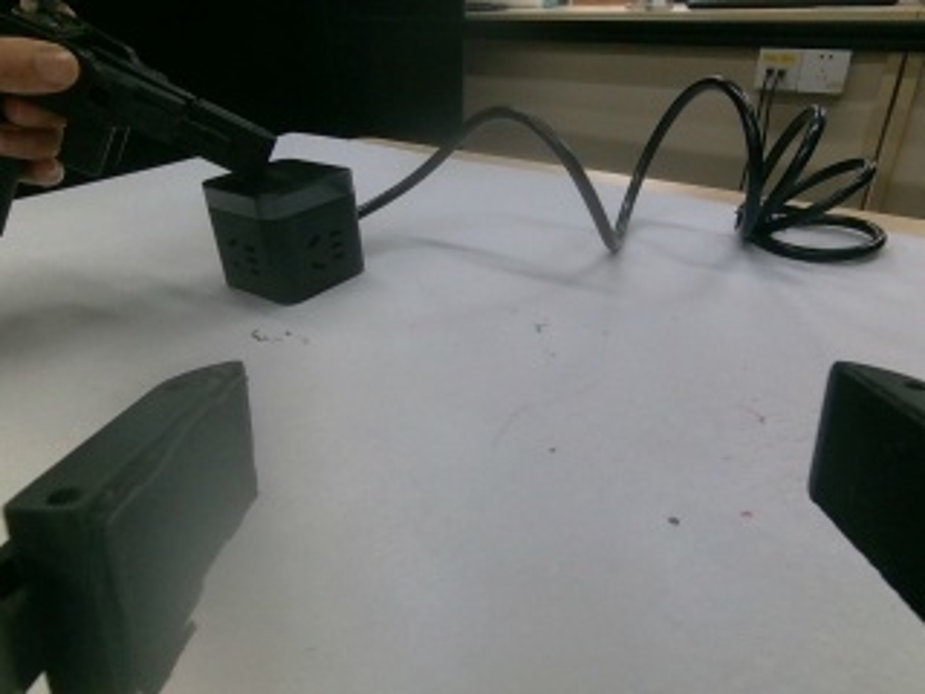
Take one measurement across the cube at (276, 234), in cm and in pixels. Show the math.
Actual size ≈ 7.4 cm
Opposite edges: (217, 249), (357, 214)
Size in pixels = √((357 - 217)² + (249 - 214)²) = 144 px
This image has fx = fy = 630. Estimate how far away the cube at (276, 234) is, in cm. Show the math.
Depth = focal length × actual size / size in pixels = 630 × 7.4 / 144 = 32.4 cm
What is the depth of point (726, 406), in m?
0.23
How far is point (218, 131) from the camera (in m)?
0.29
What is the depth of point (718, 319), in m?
0.29
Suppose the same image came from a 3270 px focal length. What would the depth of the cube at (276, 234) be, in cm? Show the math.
Depth = focal length × actual size / size in pixels = 3270 × 7.4 / 144 = 168.0 cm
